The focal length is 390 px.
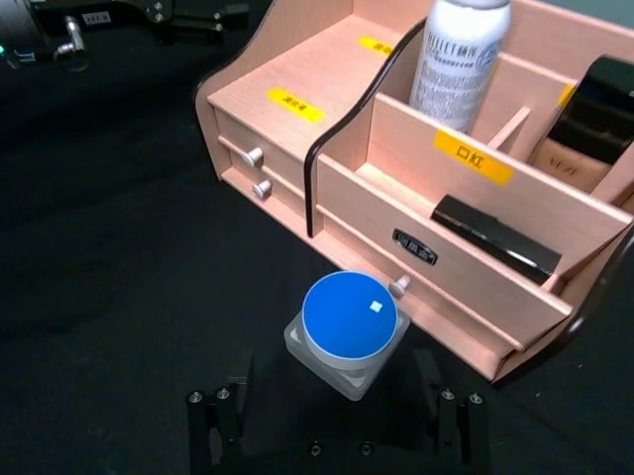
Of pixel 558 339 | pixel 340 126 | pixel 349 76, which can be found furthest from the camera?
pixel 349 76

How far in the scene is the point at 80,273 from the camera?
0.988ft

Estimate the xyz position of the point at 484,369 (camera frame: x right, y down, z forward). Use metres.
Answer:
(0.109, 0.084, 0.248)

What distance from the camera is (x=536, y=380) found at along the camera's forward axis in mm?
248

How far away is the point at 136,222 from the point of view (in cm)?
32.8

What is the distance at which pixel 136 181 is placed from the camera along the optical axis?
0.355m

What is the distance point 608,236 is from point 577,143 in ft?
0.175

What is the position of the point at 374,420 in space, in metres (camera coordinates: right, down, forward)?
(0.037, 0.112, 0.239)

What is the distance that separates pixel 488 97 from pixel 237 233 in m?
0.210

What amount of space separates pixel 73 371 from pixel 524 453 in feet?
0.947

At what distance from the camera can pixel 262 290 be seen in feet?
0.948

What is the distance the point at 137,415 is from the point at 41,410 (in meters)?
0.063

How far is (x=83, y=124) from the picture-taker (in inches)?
15.94

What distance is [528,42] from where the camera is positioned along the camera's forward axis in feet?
0.893

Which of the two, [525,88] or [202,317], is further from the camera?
[202,317]

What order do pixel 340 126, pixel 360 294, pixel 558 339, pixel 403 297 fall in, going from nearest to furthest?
pixel 558 339 → pixel 360 294 → pixel 340 126 → pixel 403 297

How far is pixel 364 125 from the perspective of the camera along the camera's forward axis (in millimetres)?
264

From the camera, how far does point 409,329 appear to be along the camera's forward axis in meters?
0.270

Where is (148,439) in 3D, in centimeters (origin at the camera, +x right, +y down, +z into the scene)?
(-10.1, 12.3, 23.6)

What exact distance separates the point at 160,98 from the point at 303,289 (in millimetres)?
286

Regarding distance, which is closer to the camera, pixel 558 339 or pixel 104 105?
pixel 558 339

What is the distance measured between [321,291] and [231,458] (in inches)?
4.86

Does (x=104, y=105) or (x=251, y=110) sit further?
(x=104, y=105)
